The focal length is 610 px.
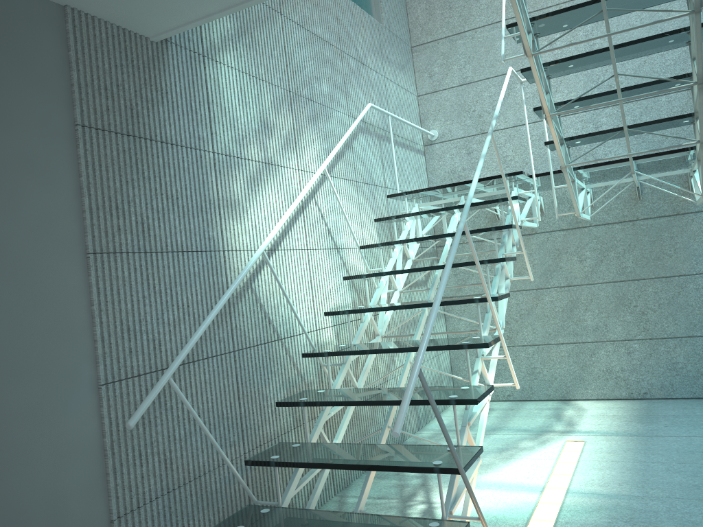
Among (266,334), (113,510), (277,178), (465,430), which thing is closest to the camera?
(113,510)

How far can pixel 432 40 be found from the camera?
480 centimetres

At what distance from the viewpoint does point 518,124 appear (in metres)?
4.50

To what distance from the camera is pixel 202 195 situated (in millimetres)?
2372

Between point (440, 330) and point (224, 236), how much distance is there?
8.39ft

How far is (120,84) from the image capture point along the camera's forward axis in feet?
6.80

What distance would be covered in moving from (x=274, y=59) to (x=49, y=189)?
1.51 m

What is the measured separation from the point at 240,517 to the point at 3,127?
4.78 ft

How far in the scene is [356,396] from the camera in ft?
7.76

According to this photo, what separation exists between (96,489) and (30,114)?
112 centimetres

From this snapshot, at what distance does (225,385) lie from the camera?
2.35 meters

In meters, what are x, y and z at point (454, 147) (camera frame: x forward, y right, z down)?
(4.72, 0.80, -0.74)

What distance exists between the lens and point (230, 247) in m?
2.49

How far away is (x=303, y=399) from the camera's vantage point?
7.96 ft

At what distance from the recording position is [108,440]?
184 centimetres

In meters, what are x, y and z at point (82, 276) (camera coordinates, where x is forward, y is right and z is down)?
(1.85, -0.82, 0.11)

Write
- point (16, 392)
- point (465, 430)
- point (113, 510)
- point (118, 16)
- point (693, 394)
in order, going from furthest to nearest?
point (693, 394), point (465, 430), point (118, 16), point (113, 510), point (16, 392)

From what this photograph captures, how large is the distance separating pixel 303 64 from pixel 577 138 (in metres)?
1.52

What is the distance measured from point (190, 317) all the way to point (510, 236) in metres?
1.81

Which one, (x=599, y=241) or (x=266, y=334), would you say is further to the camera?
(x=599, y=241)

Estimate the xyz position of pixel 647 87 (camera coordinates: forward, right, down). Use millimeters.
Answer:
(2921, 1419, -744)

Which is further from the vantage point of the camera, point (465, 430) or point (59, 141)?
point (465, 430)

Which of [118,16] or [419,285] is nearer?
[118,16]
